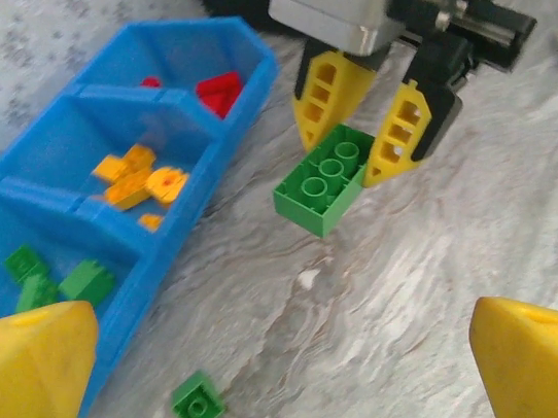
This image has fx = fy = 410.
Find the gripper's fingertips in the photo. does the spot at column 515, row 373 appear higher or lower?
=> lower
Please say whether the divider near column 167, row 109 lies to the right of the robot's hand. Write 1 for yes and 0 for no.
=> 0
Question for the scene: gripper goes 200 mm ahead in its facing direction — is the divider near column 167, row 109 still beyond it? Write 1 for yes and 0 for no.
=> 1
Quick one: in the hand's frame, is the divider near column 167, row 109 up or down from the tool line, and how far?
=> down: 62 mm
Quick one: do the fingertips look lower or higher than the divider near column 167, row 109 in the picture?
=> lower
